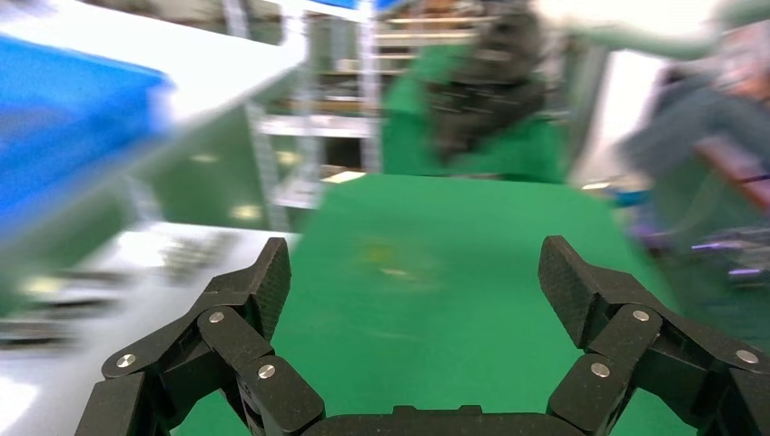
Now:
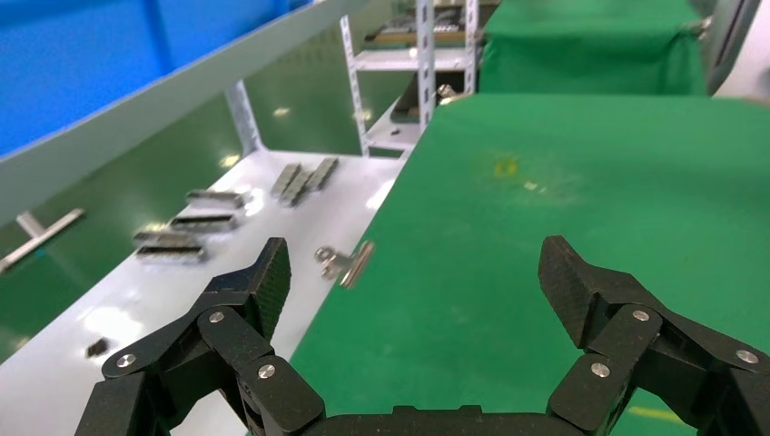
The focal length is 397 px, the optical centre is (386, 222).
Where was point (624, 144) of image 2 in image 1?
[481, 230]
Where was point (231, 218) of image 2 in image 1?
[106, 303]
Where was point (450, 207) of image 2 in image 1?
[321, 295]
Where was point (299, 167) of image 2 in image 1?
[188, 242]
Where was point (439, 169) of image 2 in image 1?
[317, 254]
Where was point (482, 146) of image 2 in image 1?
[360, 230]
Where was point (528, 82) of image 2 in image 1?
[422, 153]
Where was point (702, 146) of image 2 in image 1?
[541, 233]
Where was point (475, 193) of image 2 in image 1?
[345, 279]
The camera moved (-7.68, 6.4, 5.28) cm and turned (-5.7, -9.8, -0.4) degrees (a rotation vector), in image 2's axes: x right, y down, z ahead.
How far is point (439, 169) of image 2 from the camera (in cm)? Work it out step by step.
In image 1: (317, 254)
Lens distortion: small
Corrected for the turn = (317, 254) rotated by (5.7, 9.8, 0.4) degrees = (386, 214)
Disparity in x = 386 − 439 = -53 px
Pixels from centre = 386 − 386 = 0 px
Depth = (focal length × move right − pixels from centre × move ahead) ÷ disparity = (397 × (-7.68) − 0 × 5.28) ÷ (-53) = (-3048.96 − 0) ÷ (-53) = -3048.96 ÷ (-53) = 57.5 cm
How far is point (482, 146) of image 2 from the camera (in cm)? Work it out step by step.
In image 1: (360, 230)
Lens distortion: small
Corrected for the turn = (360, 230) rotated by (5.7, 9.8, 0.4) degrees = (428, 190)
Disparity in x = 428 − 482 = -54 px
Pixels from centre = 428 − 386 = 42 px
Depth = (focal length × move right − pixels from centre × move ahead) ÷ disparity = (397 × (-7.68) − 42 × 5.28) ÷ (-54) = (-3048.96 − 221.76) ÷ (-54) = -3270.72 ÷ (-54) = 60.6 cm
